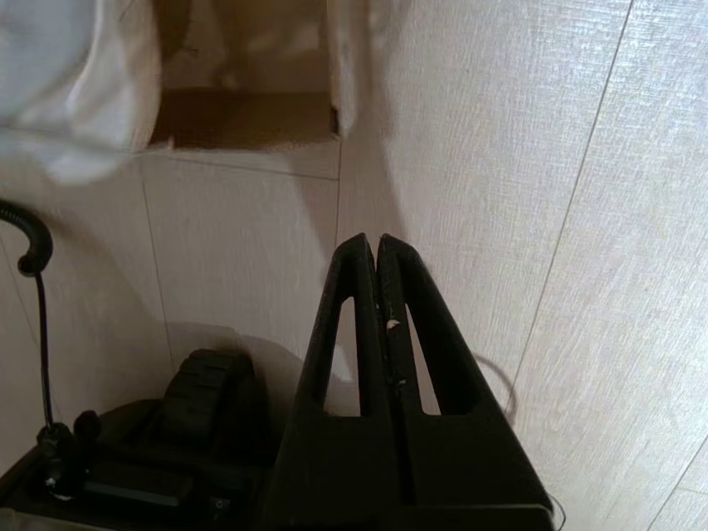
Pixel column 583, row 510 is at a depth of 64.3 cm.
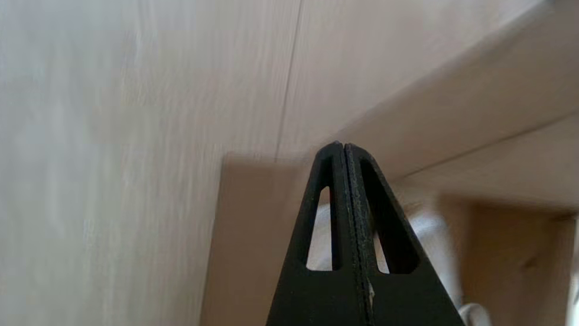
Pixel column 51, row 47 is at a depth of 28.4 cm.
